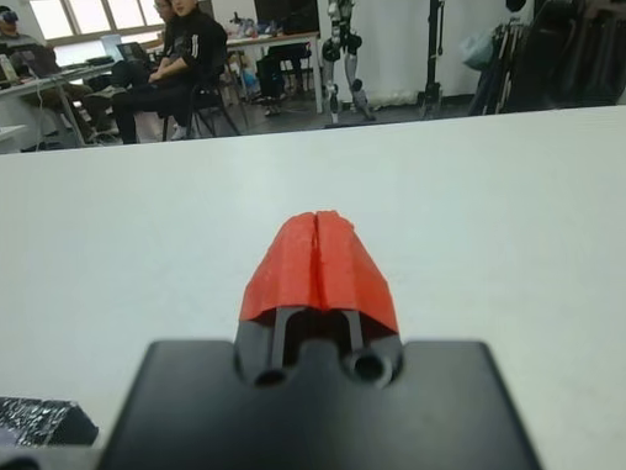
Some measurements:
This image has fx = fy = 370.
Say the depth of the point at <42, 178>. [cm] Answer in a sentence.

The distance between the lens and the point at <42, 178> is 57 cm.

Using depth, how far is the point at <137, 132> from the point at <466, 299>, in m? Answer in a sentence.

Going straight from the point at <137, 132> to the point at <466, 299> covers 2.91 m.

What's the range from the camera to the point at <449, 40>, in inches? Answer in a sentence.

Along the camera's viewing axis, the point at <449, 40> is 113 in out.

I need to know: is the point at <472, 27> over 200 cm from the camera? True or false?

True.

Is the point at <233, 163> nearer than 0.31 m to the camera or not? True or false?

False.

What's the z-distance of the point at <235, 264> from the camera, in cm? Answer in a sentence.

The point at <235, 264> lies at roughly 30 cm from the camera.

